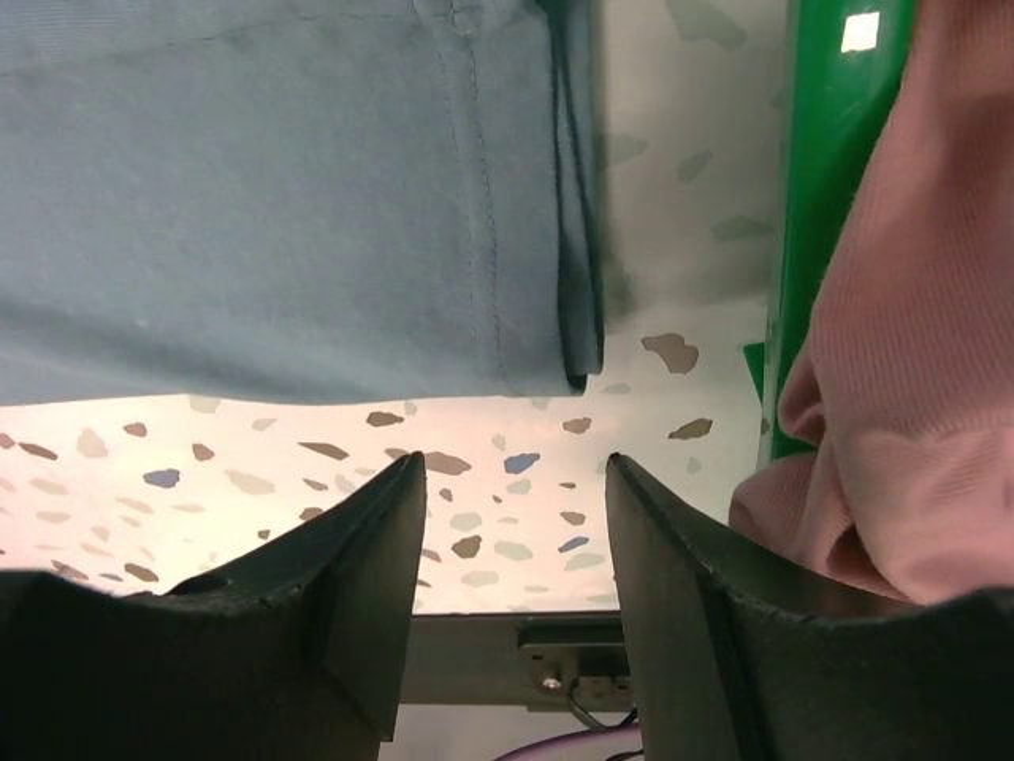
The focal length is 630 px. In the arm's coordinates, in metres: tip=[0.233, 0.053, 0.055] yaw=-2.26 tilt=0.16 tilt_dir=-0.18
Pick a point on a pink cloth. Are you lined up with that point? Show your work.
Pink cloth: pixel (899, 508)
Going straight down, the gripper lands at: (526, 352)
Error right in the picture ≈ 0.053 m
Error up in the picture ≈ 0.049 m (measured in the arm's xy plane; from this camera angle, the point appears below the landing spot)
Picture right, in the arm's axes = (cos(yaw), sin(yaw)) = (cos(-2.26), sin(-2.26)) = (-0.636, -0.772)
Picture up, in the arm's axes = (-sin(yaw), cos(yaw)) = (0.772, -0.636)
Move = error right * picture right + error up * picture up = 0.053 * (-0.636, -0.772) + 0.049 * (0.772, -0.636) = (0.004, -0.072) m
New position = tip + move = (0.233, 0.053) + (0.004, -0.072) = (0.237, -0.019) m
Length of the move = sqrt(0.004^2 + (-0.072)^2) = 0.072 m
Lined up (within 0.02 m)? 0.072 >= 0.02, so no
